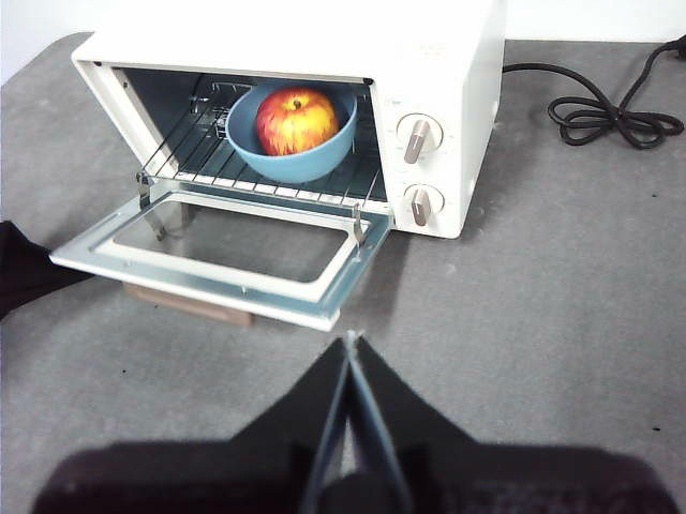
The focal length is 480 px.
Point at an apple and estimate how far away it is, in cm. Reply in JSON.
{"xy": [296, 120], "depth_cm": 42.1}
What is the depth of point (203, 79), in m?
0.559
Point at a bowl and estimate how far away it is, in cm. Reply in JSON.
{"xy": [303, 166], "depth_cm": 42.3}
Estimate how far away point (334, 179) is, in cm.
49.9
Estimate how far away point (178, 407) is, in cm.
44.0
